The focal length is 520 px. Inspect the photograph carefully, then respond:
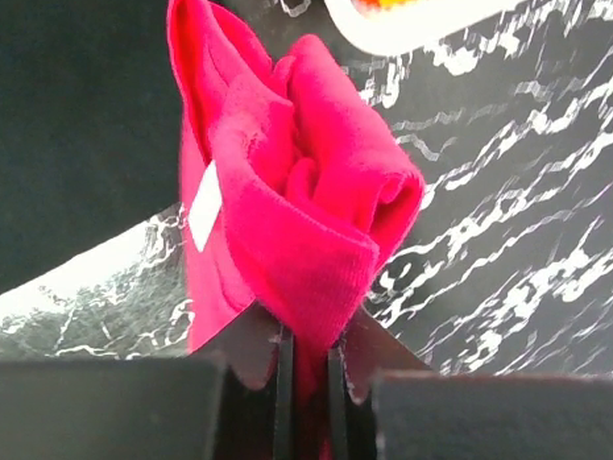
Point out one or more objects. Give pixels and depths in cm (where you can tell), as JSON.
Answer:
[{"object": "black shirt", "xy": [29, 81], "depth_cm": 30.7}, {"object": "pink shirt", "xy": [293, 206]}]

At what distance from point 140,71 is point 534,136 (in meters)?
0.36

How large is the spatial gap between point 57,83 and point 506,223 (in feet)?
1.32

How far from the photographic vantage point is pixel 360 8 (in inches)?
12.67

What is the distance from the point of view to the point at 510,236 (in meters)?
0.50

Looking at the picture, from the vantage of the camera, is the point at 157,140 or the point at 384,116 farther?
the point at 384,116

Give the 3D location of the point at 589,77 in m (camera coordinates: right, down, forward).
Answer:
(0.275, -0.148, 0.483)

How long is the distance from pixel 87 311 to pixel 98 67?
7.16 inches

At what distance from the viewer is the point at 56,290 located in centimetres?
38.1

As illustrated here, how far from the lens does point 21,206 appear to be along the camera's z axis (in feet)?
1.08

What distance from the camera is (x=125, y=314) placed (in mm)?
402

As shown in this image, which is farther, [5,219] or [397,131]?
[397,131]

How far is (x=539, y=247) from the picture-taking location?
20.41 inches

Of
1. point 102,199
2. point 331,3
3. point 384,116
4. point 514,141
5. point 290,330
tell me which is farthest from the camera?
point 514,141

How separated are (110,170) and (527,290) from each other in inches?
16.49

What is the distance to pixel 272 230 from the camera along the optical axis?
0.10 meters

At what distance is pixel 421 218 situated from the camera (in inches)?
18.25

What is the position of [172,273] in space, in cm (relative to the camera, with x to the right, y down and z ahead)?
(-10.5, 3.4, 40.4)
